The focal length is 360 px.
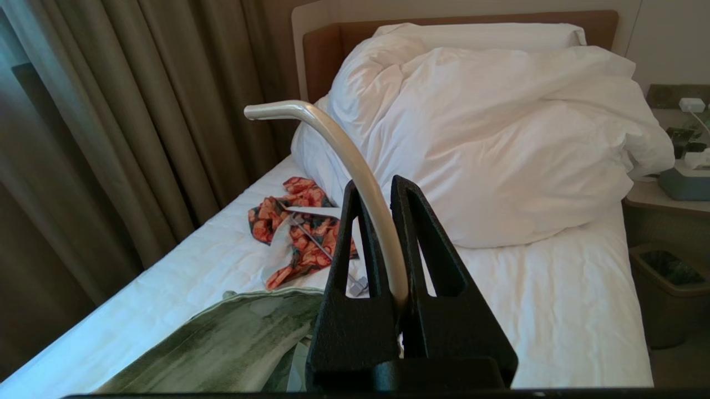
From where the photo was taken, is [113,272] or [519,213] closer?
[519,213]

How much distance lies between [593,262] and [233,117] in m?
1.77

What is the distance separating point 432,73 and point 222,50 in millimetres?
1262

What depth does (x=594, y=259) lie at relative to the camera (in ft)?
2.91

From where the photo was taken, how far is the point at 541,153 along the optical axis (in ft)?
2.92

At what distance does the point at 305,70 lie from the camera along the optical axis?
1557mm

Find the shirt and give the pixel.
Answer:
[233, 343]

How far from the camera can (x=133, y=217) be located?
152.2cm

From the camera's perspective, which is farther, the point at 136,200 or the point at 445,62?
the point at 136,200

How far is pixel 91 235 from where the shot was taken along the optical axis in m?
1.52

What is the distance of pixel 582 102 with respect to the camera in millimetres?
936

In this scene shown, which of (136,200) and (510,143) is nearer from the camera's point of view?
(510,143)

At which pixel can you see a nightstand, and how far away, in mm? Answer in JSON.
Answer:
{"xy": [645, 194], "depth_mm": 1253}

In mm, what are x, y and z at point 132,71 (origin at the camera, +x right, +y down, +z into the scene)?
(-937, -538, 1463)

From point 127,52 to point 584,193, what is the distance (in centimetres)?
171.3

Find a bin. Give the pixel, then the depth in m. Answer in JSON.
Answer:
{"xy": [665, 277], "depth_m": 1.207}

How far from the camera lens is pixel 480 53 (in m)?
1.00

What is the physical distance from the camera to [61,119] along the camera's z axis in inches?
53.42

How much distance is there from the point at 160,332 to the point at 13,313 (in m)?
0.97

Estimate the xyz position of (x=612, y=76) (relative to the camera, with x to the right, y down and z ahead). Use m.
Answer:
(0.702, -0.344, 0.974)

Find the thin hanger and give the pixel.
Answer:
(344, 150)
